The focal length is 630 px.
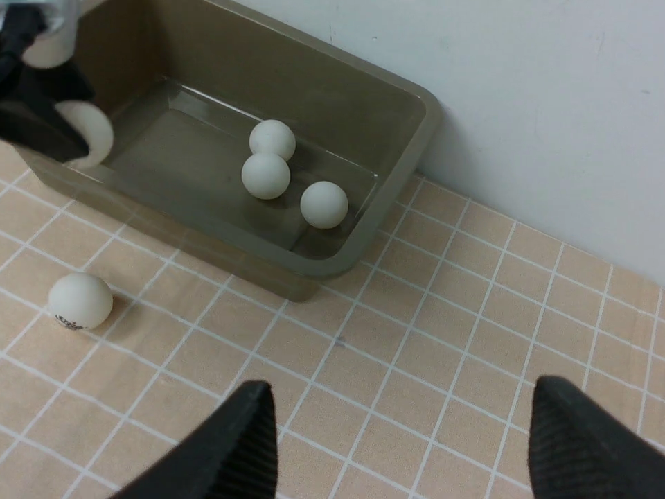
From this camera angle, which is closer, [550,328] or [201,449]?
[201,449]

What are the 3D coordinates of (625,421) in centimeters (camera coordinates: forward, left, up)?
(46.9, -22.6, -13.3)

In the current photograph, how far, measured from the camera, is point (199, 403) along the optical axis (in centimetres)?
43.8

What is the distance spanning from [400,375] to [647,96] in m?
0.278

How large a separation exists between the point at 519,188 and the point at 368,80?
0.553ft

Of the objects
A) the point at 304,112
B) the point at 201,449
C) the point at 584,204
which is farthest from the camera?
the point at 304,112

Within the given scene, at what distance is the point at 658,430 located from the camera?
46.7 cm

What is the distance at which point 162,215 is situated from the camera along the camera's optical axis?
46.9 cm

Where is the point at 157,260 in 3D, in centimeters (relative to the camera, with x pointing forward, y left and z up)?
(50.6, 13.6, -0.9)

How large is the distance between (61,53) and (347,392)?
282mm

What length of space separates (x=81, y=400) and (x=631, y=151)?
44.6 centimetres

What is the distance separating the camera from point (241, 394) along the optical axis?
0.357 ft

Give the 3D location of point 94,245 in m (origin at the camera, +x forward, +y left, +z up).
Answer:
(0.507, 0.184, 0.003)

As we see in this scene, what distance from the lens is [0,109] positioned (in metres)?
0.335

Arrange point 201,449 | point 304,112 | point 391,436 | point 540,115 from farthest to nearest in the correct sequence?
point 304,112, point 540,115, point 391,436, point 201,449

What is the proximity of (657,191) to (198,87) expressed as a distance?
1.420ft

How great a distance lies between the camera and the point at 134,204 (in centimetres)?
47.7

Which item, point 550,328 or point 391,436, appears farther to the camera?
point 550,328

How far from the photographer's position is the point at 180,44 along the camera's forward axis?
60.9 cm

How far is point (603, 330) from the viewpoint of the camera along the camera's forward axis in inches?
20.45

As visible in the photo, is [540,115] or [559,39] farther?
[540,115]

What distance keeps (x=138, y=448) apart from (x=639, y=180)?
0.429 meters

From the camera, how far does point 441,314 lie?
1.666ft
